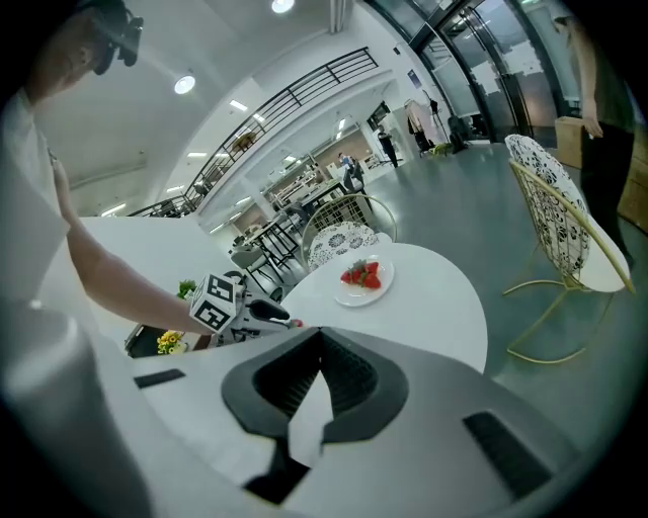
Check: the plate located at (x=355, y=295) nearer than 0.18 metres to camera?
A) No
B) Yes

A

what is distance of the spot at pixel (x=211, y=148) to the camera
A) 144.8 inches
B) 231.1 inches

A

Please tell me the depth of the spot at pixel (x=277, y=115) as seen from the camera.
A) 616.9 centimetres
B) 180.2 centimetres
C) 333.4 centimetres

C

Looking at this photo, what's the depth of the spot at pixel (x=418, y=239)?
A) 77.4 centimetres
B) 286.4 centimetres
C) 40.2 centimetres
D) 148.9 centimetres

D

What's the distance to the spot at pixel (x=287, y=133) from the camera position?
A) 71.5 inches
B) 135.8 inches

B

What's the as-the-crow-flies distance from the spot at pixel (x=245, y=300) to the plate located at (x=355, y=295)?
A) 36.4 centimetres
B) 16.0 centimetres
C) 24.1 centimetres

C

